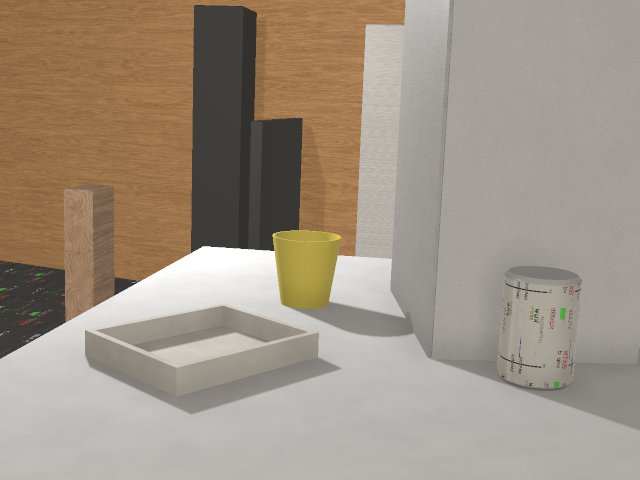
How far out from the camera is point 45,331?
3.56m

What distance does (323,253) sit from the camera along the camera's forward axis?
1059 millimetres

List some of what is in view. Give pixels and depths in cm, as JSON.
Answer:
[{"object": "can", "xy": [539, 327], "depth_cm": 78.4}, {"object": "tray", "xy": [199, 342], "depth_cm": 90.2}]

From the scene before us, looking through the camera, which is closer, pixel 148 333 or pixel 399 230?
pixel 148 333

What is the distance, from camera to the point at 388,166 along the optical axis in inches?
136.69

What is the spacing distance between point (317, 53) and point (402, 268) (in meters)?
3.04

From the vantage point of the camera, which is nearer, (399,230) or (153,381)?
(153,381)

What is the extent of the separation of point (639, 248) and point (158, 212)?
3816 millimetres

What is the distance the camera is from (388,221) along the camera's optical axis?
3509mm

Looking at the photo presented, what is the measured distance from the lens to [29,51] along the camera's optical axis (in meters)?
4.70

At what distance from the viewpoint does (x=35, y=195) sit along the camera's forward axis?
15.827 feet

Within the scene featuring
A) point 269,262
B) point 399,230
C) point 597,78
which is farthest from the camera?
point 269,262

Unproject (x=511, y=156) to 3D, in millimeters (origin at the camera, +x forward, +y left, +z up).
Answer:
(851, -198, 86)

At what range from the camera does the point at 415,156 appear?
3.321 feet

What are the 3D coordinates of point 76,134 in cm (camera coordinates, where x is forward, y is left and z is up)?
(464.1, 137.0, 59.4)

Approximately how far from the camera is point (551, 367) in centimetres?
79.0

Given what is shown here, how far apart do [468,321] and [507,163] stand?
0.17 m

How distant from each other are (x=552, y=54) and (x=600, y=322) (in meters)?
0.29
